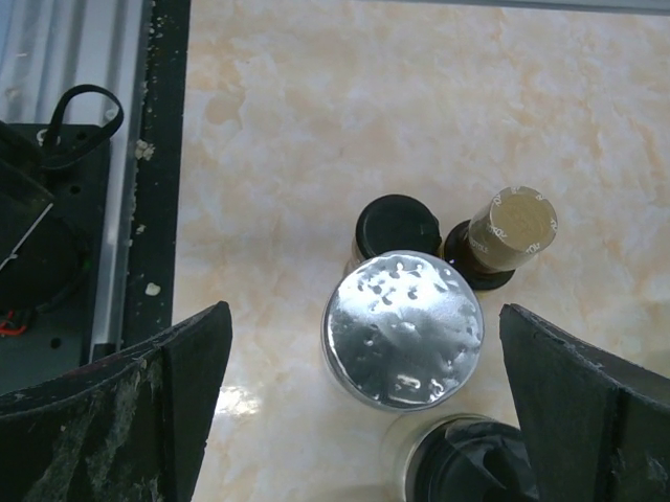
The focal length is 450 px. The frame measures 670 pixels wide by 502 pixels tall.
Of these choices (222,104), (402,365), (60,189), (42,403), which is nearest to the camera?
(42,403)

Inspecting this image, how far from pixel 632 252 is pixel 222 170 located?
31.5cm

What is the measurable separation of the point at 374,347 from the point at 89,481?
0.09 metres

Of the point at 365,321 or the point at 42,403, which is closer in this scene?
the point at 42,403

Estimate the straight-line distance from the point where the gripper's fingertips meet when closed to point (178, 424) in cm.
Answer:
6.3

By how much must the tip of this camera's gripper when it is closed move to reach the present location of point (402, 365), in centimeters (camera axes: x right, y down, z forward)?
(1.3, 1.8, 0.4)

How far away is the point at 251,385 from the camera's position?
293 mm

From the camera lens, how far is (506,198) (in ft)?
0.56

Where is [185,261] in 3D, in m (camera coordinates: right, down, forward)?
(-0.099, 0.007, 0.315)

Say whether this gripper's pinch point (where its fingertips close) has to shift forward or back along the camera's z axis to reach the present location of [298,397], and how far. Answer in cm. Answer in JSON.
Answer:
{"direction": "forward", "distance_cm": 14.3}

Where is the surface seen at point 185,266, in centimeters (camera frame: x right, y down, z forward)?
(-9.9, 1.0, 31.4)

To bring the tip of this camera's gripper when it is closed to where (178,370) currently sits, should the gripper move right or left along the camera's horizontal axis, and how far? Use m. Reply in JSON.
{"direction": "left", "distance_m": 0.047}

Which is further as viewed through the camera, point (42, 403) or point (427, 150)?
point (427, 150)

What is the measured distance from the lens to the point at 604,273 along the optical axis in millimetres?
322

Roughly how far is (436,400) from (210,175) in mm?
244

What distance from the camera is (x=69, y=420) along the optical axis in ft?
0.24

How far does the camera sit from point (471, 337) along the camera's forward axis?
6.14 inches

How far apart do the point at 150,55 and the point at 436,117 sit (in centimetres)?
23.4

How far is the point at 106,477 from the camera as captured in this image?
83 mm

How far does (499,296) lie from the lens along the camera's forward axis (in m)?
0.31

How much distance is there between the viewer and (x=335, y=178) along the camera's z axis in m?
0.34

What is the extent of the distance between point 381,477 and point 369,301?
17.3cm

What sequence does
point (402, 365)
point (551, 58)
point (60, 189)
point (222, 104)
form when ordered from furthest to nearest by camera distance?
point (551, 58), point (222, 104), point (60, 189), point (402, 365)

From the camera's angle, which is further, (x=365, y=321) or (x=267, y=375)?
(x=267, y=375)

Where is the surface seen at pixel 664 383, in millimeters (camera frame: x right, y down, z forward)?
(63, 25, 80)

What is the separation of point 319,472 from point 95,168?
0.25 meters

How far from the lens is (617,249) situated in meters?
0.33
